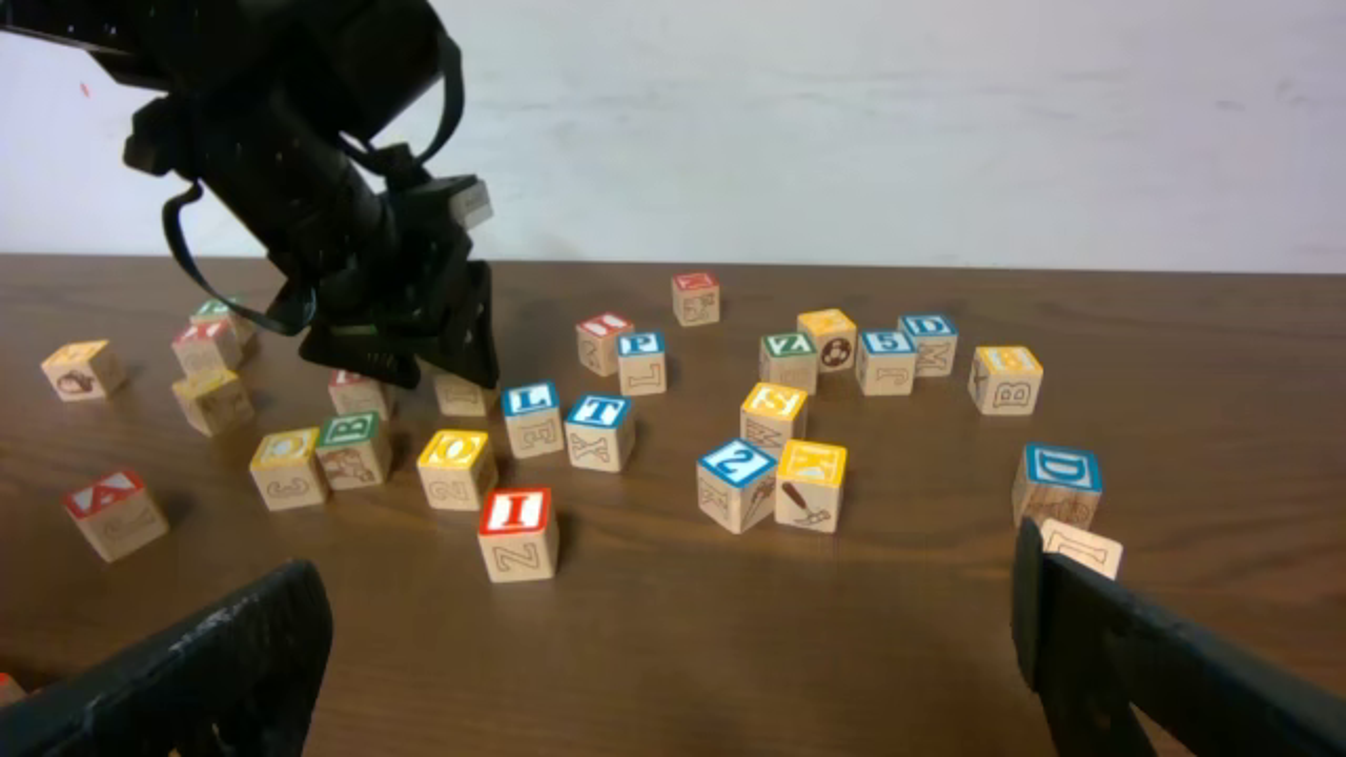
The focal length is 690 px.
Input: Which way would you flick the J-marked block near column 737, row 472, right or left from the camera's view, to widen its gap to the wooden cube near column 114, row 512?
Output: Right.
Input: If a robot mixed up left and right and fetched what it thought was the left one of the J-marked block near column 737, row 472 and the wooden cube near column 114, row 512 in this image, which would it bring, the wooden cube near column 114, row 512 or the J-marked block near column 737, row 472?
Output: The J-marked block.
